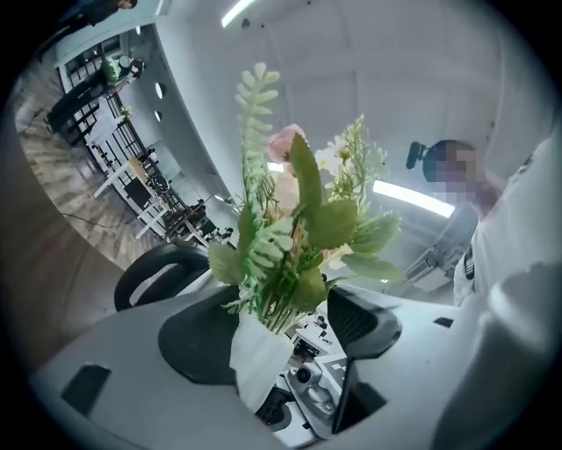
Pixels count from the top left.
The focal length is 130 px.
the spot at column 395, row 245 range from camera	260.1 cm.
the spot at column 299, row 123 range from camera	236.4 cm.
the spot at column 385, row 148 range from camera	171.1 cm.
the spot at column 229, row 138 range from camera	279.5 cm.
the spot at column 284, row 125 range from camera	259.3 cm.
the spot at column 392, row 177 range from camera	191.1 cm.
